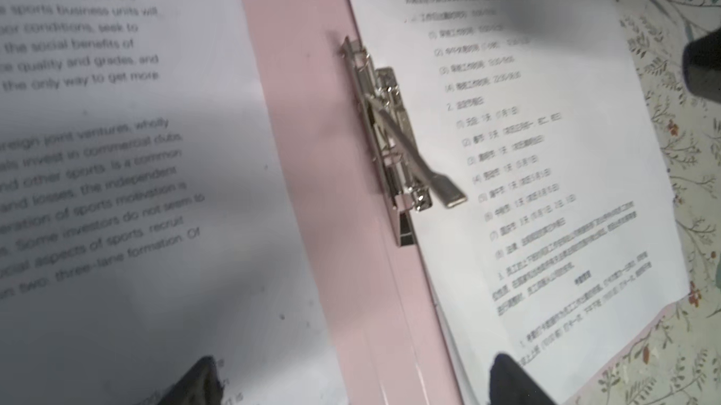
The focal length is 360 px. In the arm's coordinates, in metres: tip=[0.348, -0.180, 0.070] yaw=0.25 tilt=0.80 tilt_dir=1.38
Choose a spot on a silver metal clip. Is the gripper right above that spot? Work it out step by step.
Silver metal clip: pixel (379, 99)
Where the gripper would land: (294, 341)
Gap right in the image ≈ 0.033 m
Gap up in the image ≈ 0.099 m
Image right, in the arm's axes = (cos(yaw), sin(yaw)) = (cos(0.25), sin(0.25)) = (0.969, 0.247)
Image up, in the arm's axes = (-sin(yaw), cos(yaw)) = (-0.247, 0.969)
Move = gap right × image right + gap up × image up = 0.033 × (0.969, 0.247) + 0.099 × (-0.247, 0.969) = (0.008, 0.104) m
Target = tip + move = (0.348, -0.180) + (0.008, 0.104) = (0.356, -0.076) m
Distance to move = √(0.008² + 0.104²) = 0.104 m
Lined up (within 0.02 m)? 0.104 ≥ 0.02, so no
